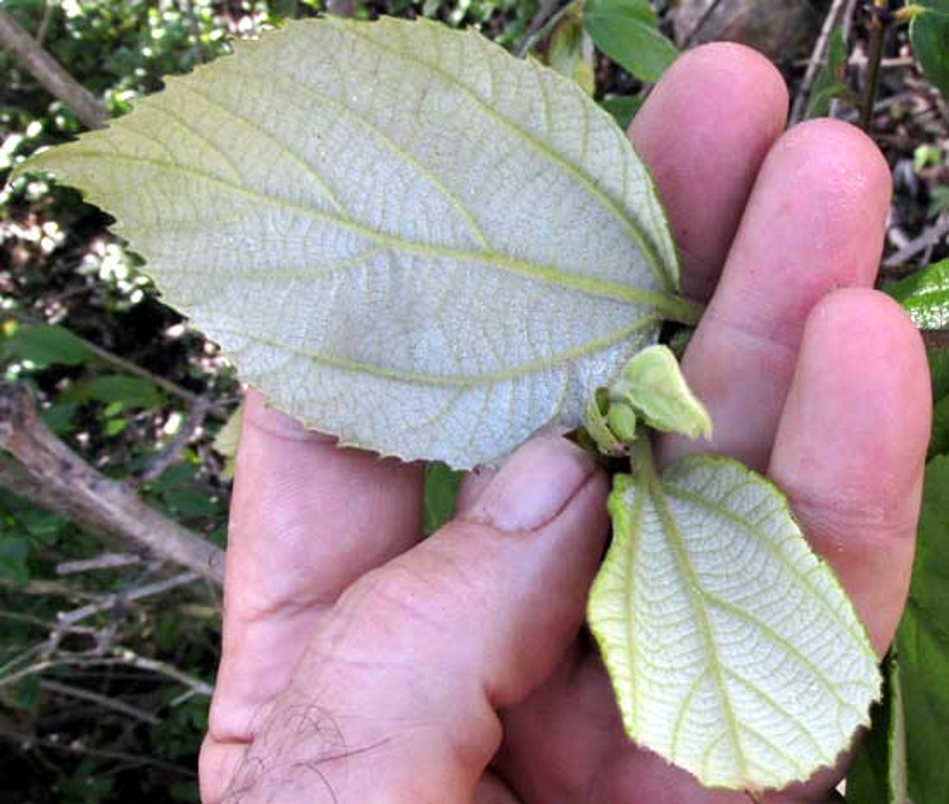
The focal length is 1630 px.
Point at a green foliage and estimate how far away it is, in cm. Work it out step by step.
Location: (727, 627)
Edges: (637, 444), (803, 778)
Size in pixels = √((803 - 637)² + (778 - 444)²) = 373 px
Real size ≈ 5.3 cm
Distance = focal length · real size / size in pixels = 1630 · 5.3 / 373 = 23.2 cm
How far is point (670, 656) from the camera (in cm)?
23.2
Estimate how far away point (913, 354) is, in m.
0.241
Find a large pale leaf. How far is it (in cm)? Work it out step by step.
Location: (390, 232)
Edges: (43, 154), (691, 314)
Size in pixels = √((691 - 43)² + (314 - 154)²) = 667 px
Real size ≈ 10.8 cm
Distance = focal length · real size / size in pixels = 1630 · 10.8 / 667 = 26.4 cm
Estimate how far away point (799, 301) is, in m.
0.264
